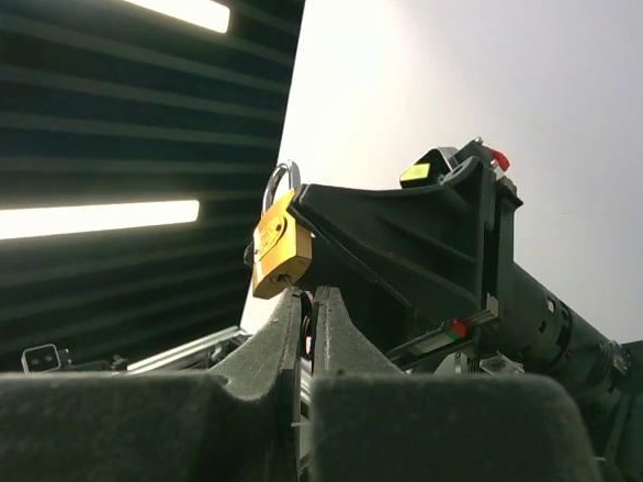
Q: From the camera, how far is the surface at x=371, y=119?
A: About 70.1 cm.
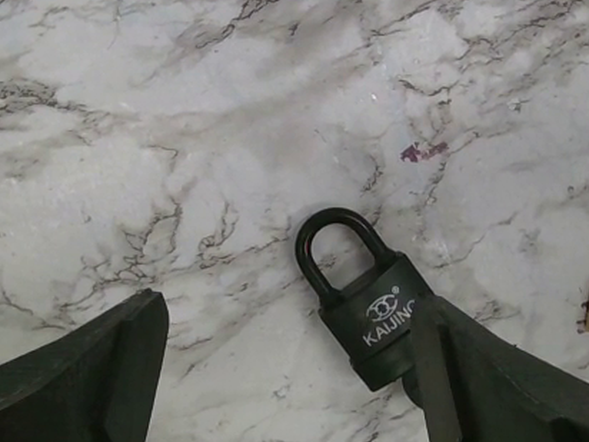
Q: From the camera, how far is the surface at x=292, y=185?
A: About 28.5 cm.
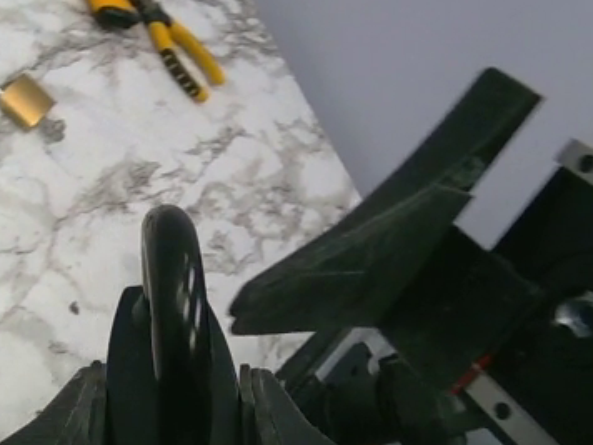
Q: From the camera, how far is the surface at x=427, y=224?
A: About 22.6 cm.
